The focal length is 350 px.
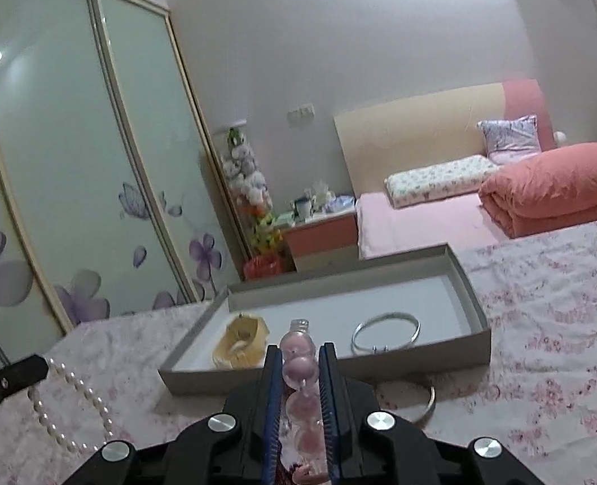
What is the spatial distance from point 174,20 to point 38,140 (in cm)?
171.4

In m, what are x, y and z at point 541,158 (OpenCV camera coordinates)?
(0.938, -0.344, 1.086)

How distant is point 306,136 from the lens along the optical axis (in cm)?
226.0

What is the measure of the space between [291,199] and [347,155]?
49.6 cm

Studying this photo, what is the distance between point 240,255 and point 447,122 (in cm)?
169.2

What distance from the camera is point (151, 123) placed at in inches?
69.07

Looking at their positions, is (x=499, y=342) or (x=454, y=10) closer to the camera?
(x=499, y=342)

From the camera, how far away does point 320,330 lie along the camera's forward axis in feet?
1.27

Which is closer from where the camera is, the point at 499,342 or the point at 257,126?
the point at 499,342

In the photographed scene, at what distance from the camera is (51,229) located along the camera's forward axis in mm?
1024

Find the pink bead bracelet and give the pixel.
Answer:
[300,370]

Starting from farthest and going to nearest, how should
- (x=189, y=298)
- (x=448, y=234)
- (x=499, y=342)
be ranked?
(x=189, y=298) → (x=448, y=234) → (x=499, y=342)

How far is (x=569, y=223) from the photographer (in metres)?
0.94

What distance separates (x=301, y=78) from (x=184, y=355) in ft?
7.06

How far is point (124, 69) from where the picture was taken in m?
1.56

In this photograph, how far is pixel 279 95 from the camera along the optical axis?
2.21 m

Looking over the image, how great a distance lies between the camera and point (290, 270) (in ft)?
7.46

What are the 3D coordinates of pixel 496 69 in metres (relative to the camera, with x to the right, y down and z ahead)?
(1.316, -1.195, 1.858)
